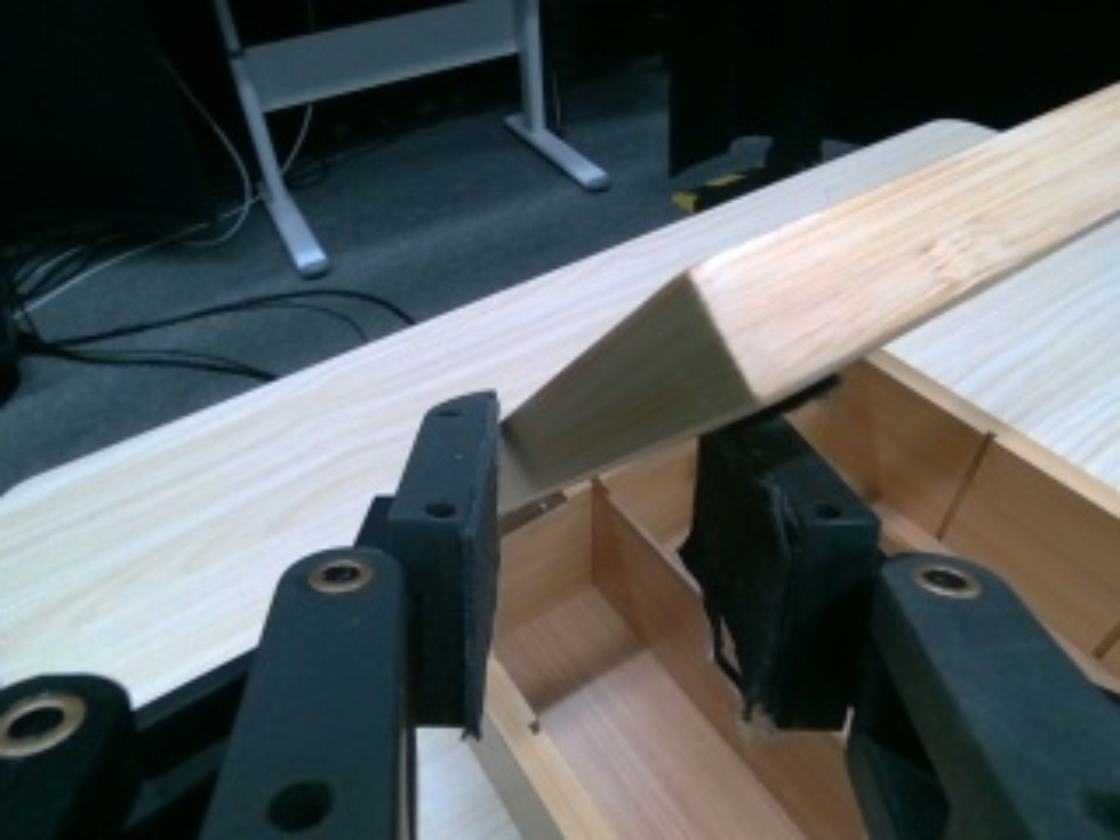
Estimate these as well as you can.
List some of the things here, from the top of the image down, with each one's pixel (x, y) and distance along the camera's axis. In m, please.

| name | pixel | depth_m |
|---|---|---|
| white metal stand | [323, 64] | 1.927 |
| black cable | [29, 344] | 1.643 |

